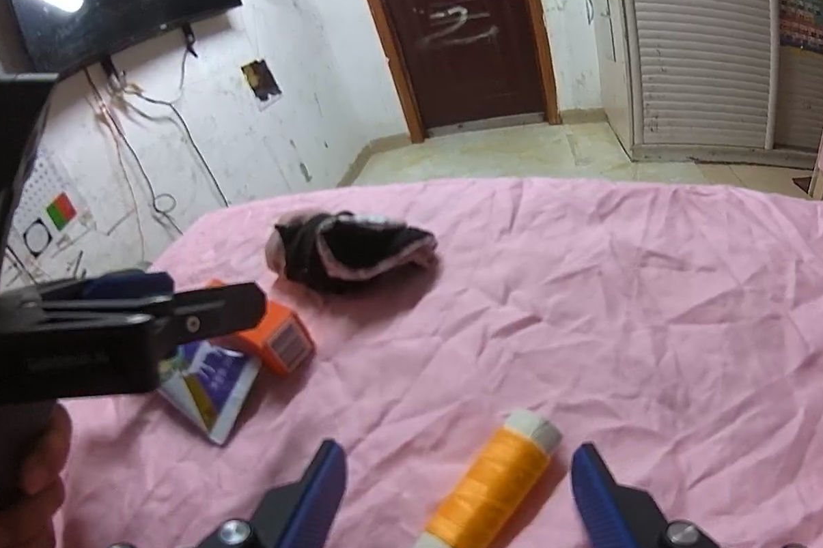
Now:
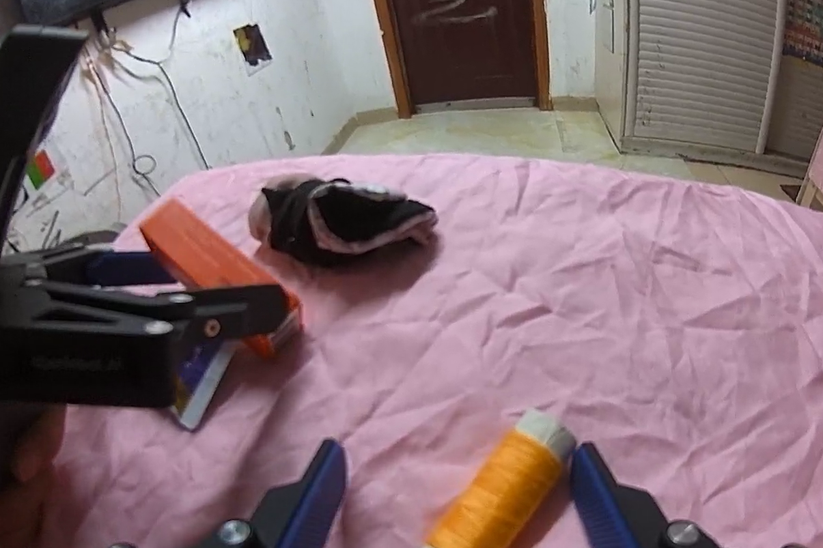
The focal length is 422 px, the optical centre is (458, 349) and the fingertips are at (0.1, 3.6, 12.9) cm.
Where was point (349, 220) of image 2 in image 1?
[353, 249]
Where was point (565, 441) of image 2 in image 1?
[549, 434]
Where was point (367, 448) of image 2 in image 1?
[376, 451]
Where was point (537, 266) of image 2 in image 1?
[529, 279]
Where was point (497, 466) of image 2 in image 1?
[487, 459]
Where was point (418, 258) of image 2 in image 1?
[420, 280]
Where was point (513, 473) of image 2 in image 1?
[500, 464]
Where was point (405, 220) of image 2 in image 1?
[405, 246]
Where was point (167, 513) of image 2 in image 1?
[198, 519]
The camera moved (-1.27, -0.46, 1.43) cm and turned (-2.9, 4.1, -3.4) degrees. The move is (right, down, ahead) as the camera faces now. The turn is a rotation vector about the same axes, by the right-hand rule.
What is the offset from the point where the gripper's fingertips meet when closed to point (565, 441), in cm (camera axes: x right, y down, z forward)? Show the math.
Match in image 1: (549, 434)
Lens distortion: small
Corrected for the turn = (549, 434) rotated by (2.9, -4.1, 3.4) degrees = (513, 415)
Disparity in x = 513 − 565 = -52 px
Pixels from centre = 513 − 458 = 55 px
Depth = (focal length × move right − pixels from centre × move ahead) / disparity = (422 × (-1.27) − 55 × 1.43) / (-52) = (-535.94 − 78.65) / (-52) = -614.59 / (-52) = 11.8 cm
Right of the camera ≈ 3.1 cm
Down from the camera ≈ 2.7 cm
From the fingertips = (right, down, depth) − fingertips = (3.1, 2.7, 11.8) − (0.1, 3.6, 12.9) = (3.0, -0.9, -1.1) cm
If I closed now, would that point be between the fingertips? maybe
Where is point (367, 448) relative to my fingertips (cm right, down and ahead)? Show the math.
Match in image 1: (376, 451)
Lens distortion: small
Corrected for the turn = (376, 451) rotated by (2.9, -4.1, 3.4) degrees = (340, 424)
Disparity in x = 340 − 367 = -27 px
Pixels from centre = 340 − 458 = -118 px
Depth = (focal length × move right − pixels from centre × move ahead) / disparity = (422 × (-1.27) − (-118) × 1.43) / (-27) = (-535.94 − (-168.74)) / (-27) = -367.2 / (-27) = 13.6 cm
Right of the camera = (x − centre x) × depth / focal length = (367 − 458) × 13.6 / 422 = -2.9 cm
Down from the camera = (y − centre y) × depth / focal length = (448 − 349) × 13.6 / 422 = 3.2 cm
From the fingertips = (right, down, depth) − fingertips = (-2.9, 3.2, 13.6) − (0.1, 3.6, 12.9) = (-3.0, -0.4, 0.7) cm
If I closed now, would that point be between the fingertips? maybe
